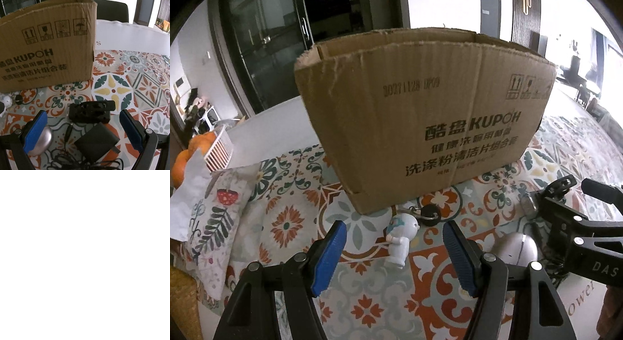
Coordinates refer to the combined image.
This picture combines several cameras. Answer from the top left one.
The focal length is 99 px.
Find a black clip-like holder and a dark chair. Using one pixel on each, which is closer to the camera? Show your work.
Black clip-like holder: at (91, 111), depth ≈ 13.7 cm
Dark chair: at (110, 11), depth ≈ 52.7 cm
Depths: 13.7 < 52.7
Closer: black clip-like holder
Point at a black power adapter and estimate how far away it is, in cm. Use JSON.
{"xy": [96, 142], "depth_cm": 11.4}
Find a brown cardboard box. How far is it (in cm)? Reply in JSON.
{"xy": [37, 53], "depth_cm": 12.5}
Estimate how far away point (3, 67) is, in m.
0.128
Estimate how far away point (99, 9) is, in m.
0.531
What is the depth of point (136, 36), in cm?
34.3
